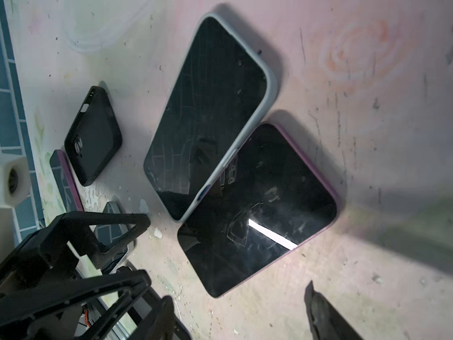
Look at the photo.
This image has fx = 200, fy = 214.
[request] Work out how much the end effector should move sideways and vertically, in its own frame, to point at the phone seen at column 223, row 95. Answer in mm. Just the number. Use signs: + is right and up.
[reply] -9, 78
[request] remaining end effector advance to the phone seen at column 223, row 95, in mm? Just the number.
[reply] 89
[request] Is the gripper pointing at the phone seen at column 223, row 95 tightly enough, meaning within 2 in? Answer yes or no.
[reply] no
